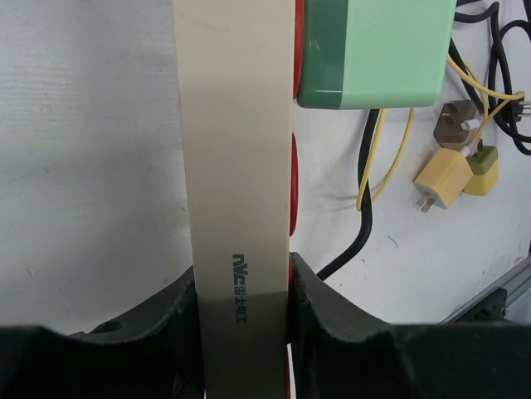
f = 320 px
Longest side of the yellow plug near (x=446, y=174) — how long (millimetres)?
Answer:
65
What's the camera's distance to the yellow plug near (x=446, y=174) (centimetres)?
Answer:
29.1
